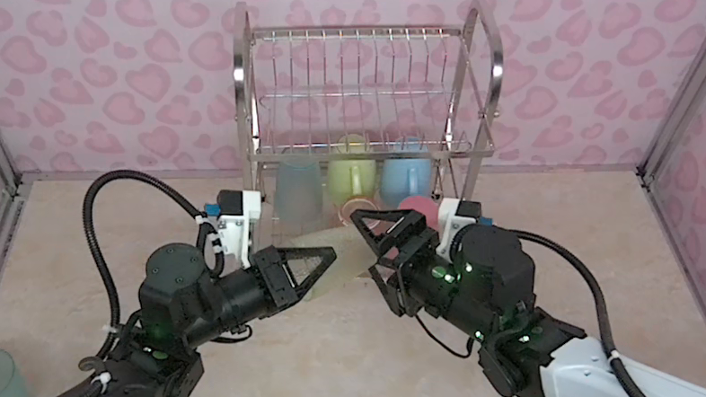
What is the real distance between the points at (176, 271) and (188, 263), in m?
0.014
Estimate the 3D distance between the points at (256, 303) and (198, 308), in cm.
7.7
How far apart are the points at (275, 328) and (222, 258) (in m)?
0.318
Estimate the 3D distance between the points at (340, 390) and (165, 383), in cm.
39.0
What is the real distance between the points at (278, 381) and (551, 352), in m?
0.451
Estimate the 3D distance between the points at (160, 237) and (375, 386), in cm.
44.6
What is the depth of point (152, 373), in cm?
62.8
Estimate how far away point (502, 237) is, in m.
0.654
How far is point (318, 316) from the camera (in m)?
1.035
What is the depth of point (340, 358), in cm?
99.4
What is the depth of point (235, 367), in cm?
98.8
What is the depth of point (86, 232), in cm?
69.2
